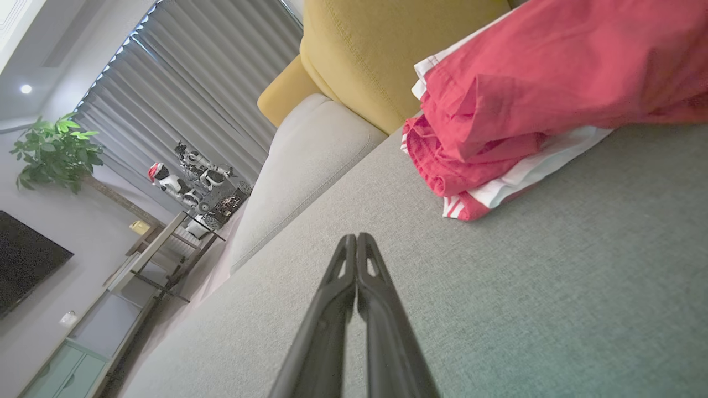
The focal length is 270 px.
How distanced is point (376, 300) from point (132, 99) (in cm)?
430.1

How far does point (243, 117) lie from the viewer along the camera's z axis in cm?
348.0

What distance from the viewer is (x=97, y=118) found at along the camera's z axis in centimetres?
313.6

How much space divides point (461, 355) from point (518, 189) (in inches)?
4.39

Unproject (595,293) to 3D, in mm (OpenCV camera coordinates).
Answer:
(120, 36, 133)

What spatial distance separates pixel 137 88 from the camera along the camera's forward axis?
3100 mm

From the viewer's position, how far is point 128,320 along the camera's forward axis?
83.81 inches

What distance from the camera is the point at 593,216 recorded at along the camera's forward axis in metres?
0.15

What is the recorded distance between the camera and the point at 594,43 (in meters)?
0.15

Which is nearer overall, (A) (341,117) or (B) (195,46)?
(A) (341,117)

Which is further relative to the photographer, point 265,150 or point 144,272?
point 265,150

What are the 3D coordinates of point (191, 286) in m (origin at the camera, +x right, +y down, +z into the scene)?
(-1.400, 0.555, 2.314)

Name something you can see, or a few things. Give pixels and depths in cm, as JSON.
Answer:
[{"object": "plant", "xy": [55, 154], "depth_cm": 252.4}]

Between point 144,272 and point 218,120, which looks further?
point 218,120

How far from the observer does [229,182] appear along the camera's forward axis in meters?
3.34

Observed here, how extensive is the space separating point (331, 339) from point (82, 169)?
156.70 inches

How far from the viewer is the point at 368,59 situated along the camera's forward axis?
0.50 meters

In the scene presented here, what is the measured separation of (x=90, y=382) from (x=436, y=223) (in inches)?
100.26
